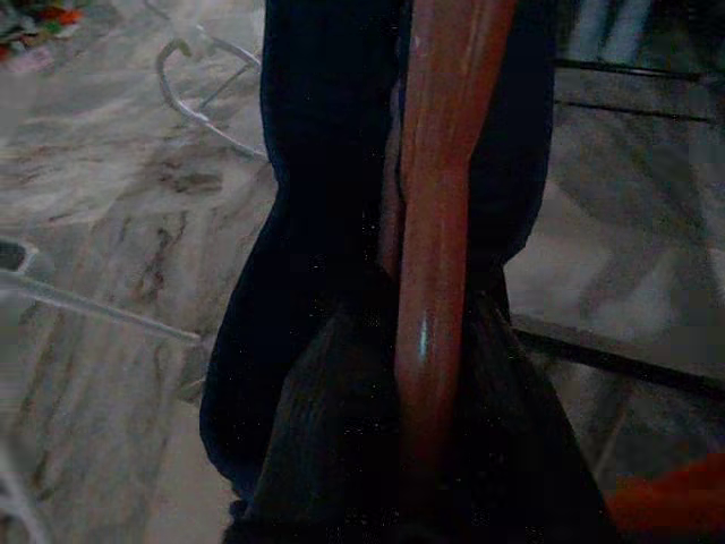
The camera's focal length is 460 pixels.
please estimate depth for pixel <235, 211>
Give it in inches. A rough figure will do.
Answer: About 41 in.
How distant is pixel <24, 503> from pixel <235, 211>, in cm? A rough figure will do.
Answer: About 65 cm.
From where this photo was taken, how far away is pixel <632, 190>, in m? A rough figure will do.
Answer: About 0.94 m.
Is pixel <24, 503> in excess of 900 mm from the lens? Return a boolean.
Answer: False
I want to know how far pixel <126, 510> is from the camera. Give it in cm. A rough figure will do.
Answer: About 75 cm.
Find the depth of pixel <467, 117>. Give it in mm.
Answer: About 64 mm.
